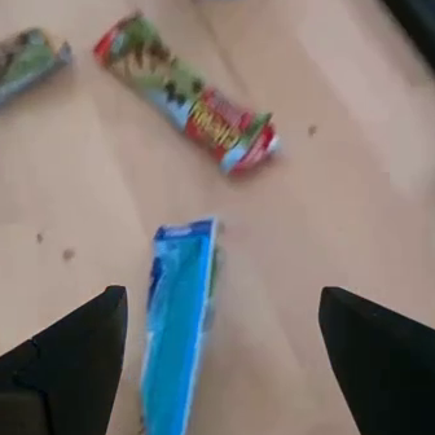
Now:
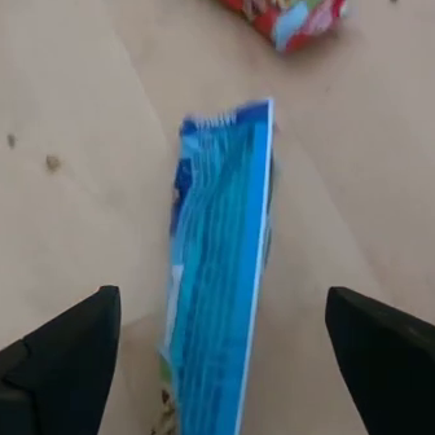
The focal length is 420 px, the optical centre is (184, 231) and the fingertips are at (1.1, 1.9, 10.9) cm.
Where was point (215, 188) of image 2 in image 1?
[175, 279]
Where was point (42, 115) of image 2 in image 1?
[60, 220]
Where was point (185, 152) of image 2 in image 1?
[157, 252]
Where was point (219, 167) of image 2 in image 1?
[178, 265]
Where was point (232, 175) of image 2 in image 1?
[186, 272]
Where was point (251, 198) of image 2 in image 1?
[198, 287]
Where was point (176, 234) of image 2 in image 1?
[150, 310]
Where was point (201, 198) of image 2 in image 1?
[166, 286]
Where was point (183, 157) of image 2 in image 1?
[156, 256]
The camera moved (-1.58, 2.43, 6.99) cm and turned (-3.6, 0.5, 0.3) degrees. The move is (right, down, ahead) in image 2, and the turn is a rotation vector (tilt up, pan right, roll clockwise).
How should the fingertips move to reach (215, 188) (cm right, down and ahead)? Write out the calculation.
In image 1: (175, 279)
Lens distortion: small
Corrected for the turn = (175, 279) rotated by (3.6, -0.5, -0.3) degrees = (172, 252)
Parallax in y = 252 - 188 = 64 px
Pixels from centre = 252 - 231 = 21 px
Depth = (focal length × move down - pixels from centre × move ahead) / parallax = (420 × 2.43 - 21 × 6.99) / 64 = (1020.6 - 146.79) / 64 = 873.81 / 64 = 13.7 cm
Right of the camera = (x - centre x) × depth / focal length = (215 - 184) × 13.7 / 420 = 1.0 cm
Down from the camera = (y - centre y) × depth / focal length = (188 - 231) × 13.7 / 420 = -1.4 cm
Offset = (right, down, depth) - fingertips = (1.0, -1.4, 13.7) - (1.1, 1.9, 10.9) = (-0.1, -3.3, 2.8) cm
Is that point where the fingertips would close? no
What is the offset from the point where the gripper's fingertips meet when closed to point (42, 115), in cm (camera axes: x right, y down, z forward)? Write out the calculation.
In image 1: (60, 220)
Lens distortion: small
Corrected for the turn = (60, 220) rotated by (3.6, -0.5, -0.3) degrees = (55, 194)
Parallax in y = 194 - 115 = 79 px
Pixels from centre = 194 - 231 = -37 px
Depth = (focal length × move down - pixels from centre × move ahead) / parallax = (420 × 2.43 - (-37) × 6.99) / 79 = (1020.6 - (-258.63)) / 79 = 1279.23 / 79 = 16.2 cm
Right of the camera = (x - centre x) × depth / focal length = (42 - 184) × 16.2 / 420 = -5.5 cm
Down from the camera = (y - centre y) × depth / focal length = (115 - 231) × 16.2 / 420 = -4.5 cm
Offset = (right, down, depth) - fingertips = (-5.5, -4.5, 16.2) - (1.1, 1.9, 10.9) = (-6.6, -6.4, 5.3) cm
Is that point where the fingertips would close? no
